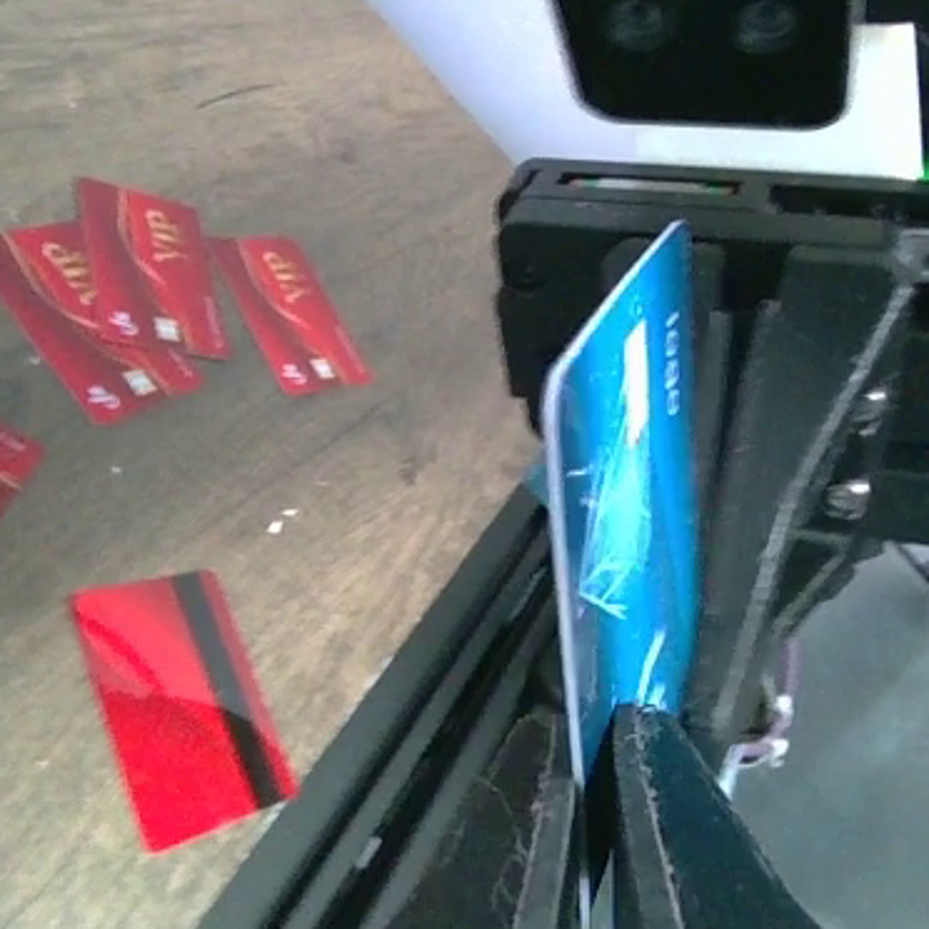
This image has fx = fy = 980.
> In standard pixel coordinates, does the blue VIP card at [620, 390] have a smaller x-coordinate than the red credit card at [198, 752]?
no
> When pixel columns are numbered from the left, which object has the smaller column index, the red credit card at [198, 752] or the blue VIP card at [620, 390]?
the red credit card
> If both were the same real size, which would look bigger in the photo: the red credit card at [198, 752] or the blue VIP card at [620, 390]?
the blue VIP card
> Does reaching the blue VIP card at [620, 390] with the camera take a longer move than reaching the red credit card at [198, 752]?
no
